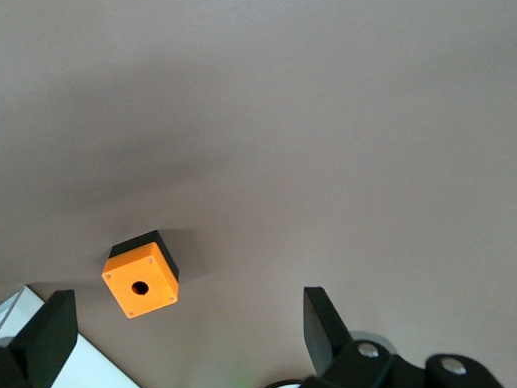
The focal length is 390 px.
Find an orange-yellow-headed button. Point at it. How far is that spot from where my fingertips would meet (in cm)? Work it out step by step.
Where the fingertips would meet: at (189, 295), depth ≈ 16.4 cm
Orange-yellow-headed button: at (140, 273), depth ≈ 48.7 cm
Forward = object depth − fingertip depth = 48.7 − 16.4 = 32.3 cm
Right of the fingertips ≈ -8.4 cm
Down from the fingertips ≈ 9.0 cm
Total distance = √(forward² + right² + down²) = √(32.3² + (-8.4)² + 9.0²) = 34.6 cm
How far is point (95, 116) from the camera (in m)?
0.479
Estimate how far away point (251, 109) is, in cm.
48.4
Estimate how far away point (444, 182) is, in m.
0.529
